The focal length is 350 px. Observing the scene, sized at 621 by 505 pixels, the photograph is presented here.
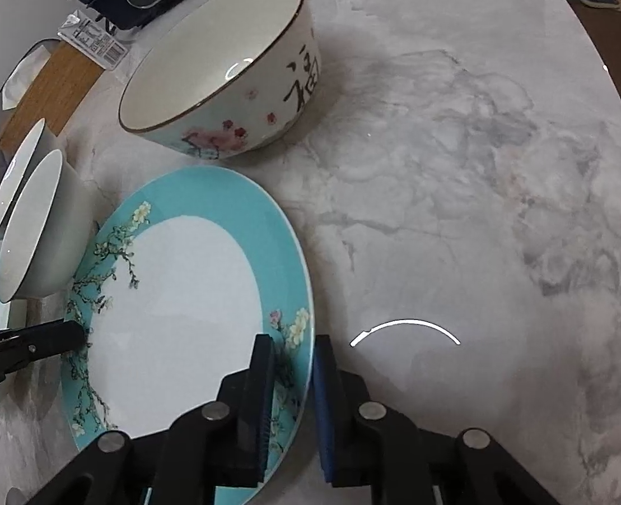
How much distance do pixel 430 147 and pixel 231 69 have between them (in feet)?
0.433

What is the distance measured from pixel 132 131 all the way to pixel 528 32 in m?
0.218

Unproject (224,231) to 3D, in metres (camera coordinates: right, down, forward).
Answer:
(-0.042, -0.011, 0.165)

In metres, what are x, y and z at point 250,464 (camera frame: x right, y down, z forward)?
(-0.012, 0.046, 0.063)

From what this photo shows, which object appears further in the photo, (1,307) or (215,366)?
(1,307)

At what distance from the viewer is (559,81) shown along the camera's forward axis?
4.82 inches

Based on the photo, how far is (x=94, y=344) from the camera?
18.3cm

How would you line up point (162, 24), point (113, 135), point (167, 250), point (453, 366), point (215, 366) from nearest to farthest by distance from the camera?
point (453, 366) < point (215, 366) < point (167, 250) < point (113, 135) < point (162, 24)

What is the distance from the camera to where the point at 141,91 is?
16.5 centimetres

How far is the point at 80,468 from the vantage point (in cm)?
4.9

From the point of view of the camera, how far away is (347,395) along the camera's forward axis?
85 mm

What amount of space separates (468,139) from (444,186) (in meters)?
0.027

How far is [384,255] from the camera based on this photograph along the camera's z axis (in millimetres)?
135

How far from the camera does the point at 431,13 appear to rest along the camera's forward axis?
0.171 m

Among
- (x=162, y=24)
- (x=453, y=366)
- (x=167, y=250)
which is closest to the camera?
(x=453, y=366)

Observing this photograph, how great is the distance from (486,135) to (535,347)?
0.090 meters

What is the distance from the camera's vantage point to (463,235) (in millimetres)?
124

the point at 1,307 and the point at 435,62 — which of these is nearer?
the point at 435,62

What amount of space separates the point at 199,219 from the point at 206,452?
134mm

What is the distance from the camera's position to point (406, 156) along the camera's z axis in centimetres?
14.5

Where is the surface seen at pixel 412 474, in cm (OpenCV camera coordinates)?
(2.1, 4.4, 5.6)

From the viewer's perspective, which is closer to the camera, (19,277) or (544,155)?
(544,155)

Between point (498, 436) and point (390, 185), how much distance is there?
10.9 cm
